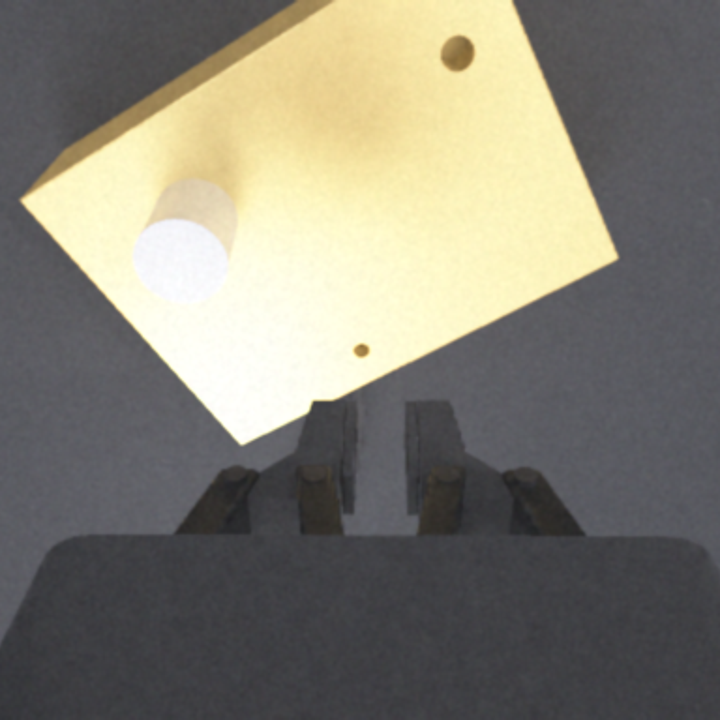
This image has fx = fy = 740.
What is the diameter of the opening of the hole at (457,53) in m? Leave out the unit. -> 0.01
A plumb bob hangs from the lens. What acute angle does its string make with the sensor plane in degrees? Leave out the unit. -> 56
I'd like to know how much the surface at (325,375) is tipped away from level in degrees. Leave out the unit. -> 0
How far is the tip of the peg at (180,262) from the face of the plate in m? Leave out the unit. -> 0.03
